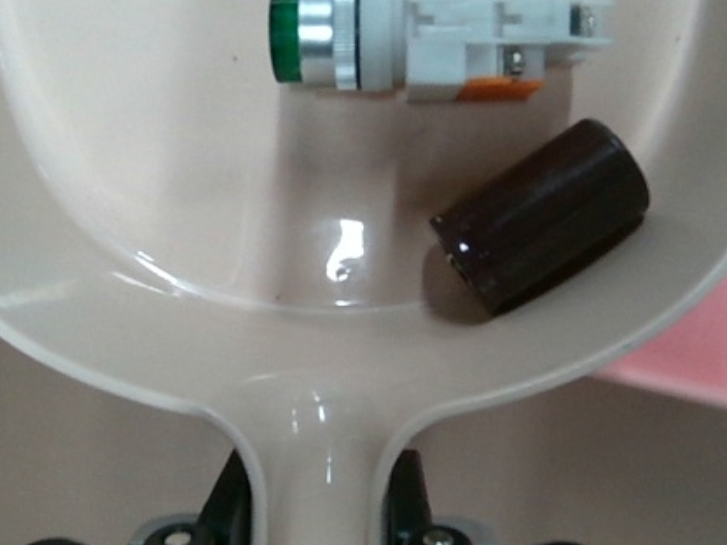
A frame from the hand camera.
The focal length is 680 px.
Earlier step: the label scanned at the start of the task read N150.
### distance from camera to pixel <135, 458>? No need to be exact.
Pixel <135, 458> sits about 377 mm away.

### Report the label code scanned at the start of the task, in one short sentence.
The label scanned at the start read N150.

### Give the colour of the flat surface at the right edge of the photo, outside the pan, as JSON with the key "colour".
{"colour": "pink"}

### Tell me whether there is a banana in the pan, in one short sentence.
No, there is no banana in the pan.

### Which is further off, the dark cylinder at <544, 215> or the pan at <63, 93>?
The pan is further away.

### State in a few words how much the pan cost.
Can't tell from the photo.

